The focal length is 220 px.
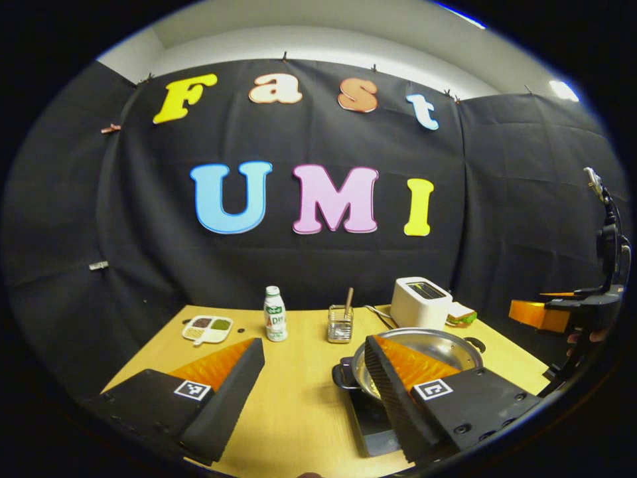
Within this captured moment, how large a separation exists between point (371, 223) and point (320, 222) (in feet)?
0.70

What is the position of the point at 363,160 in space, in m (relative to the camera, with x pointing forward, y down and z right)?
(0.813, -0.367, 0.190)

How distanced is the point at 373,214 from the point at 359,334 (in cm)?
53.6

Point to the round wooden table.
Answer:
(291, 404)

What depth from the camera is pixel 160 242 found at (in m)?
0.70

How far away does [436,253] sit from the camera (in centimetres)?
93.6

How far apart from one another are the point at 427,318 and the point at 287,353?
0.42m

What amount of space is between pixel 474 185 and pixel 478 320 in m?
0.78

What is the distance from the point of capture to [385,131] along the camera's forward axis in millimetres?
815

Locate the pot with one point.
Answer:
(459,348)

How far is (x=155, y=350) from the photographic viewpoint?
408 mm

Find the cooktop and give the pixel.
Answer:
(373, 419)

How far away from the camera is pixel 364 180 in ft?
2.75

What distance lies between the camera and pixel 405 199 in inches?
34.64

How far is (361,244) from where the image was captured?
2.831 ft

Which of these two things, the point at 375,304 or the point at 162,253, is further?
the point at 375,304

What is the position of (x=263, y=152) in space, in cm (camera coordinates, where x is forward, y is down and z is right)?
(74.8, -38.6, -21.4)

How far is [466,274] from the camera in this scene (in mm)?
946

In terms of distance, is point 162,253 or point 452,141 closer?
point 162,253
